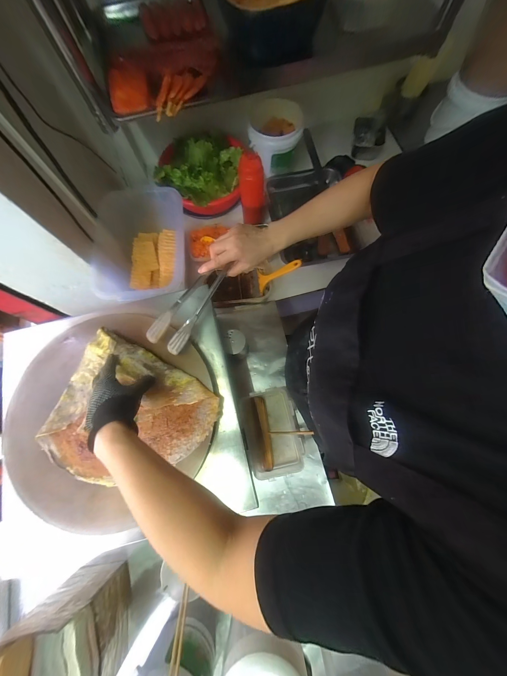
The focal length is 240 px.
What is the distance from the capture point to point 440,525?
0.14m

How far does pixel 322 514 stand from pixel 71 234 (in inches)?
30.07

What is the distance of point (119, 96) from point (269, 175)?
1.523 ft

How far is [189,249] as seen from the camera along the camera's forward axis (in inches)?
28.78

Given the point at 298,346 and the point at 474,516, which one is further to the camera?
the point at 298,346

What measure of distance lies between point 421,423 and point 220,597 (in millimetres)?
220

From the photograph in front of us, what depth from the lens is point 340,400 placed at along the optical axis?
0.25 meters

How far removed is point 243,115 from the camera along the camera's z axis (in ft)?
2.49

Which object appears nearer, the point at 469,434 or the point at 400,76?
the point at 469,434

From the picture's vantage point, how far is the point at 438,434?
0.17 meters

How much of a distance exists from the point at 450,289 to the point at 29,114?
0.79 meters

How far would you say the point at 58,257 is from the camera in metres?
0.56

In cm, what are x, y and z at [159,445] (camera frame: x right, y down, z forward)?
(-17.2, 19.7, 44.3)

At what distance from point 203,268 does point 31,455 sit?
479 mm

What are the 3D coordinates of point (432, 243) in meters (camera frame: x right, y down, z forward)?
(0.161, -0.085, 0.218)

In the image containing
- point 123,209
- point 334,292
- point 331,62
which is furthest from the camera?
point 123,209

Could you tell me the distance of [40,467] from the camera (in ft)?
1.47

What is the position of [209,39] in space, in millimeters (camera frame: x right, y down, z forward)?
(-92, -627, 509)

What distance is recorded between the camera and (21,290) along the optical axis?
0.65 m

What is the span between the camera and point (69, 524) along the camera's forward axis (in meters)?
0.42

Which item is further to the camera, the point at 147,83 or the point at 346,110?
the point at 346,110

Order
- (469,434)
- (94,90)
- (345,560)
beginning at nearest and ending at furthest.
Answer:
1. (469,434)
2. (345,560)
3. (94,90)

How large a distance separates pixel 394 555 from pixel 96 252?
0.81 metres
